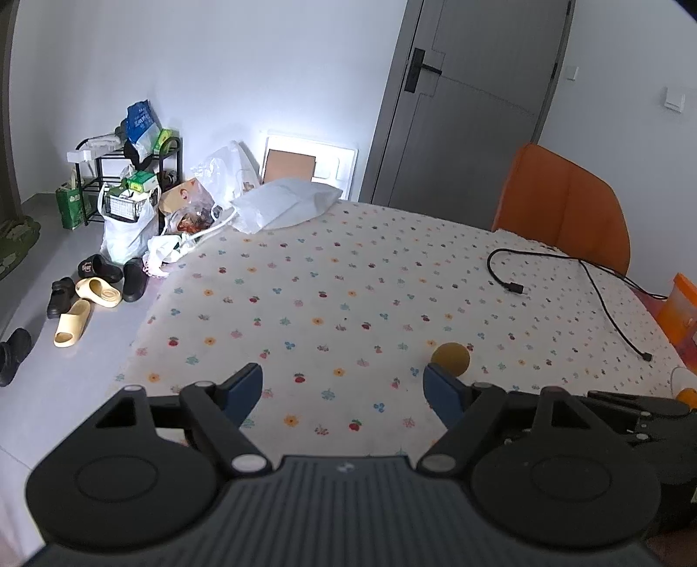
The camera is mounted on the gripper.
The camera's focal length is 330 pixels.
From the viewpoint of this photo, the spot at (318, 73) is 1.3 meters away.
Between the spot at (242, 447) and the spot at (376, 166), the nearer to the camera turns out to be the spot at (242, 447).
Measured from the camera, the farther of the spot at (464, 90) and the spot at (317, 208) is the spot at (464, 90).
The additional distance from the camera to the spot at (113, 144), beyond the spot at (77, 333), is 0.3 meters.
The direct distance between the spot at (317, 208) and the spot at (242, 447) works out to 0.3 meters.
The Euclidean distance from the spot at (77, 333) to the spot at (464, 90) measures 2.0 meters.
